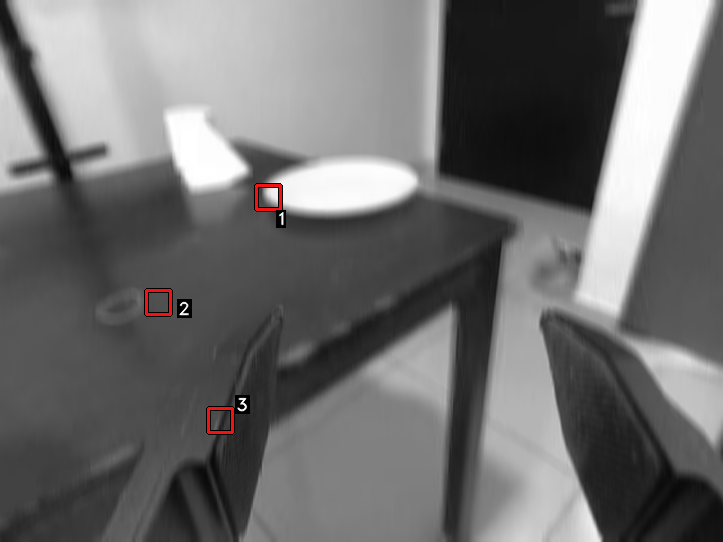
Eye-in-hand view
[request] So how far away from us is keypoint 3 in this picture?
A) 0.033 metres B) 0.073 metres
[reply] B)
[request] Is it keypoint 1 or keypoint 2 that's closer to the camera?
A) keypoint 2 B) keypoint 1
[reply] A)
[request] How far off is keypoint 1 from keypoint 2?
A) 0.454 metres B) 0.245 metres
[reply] B)
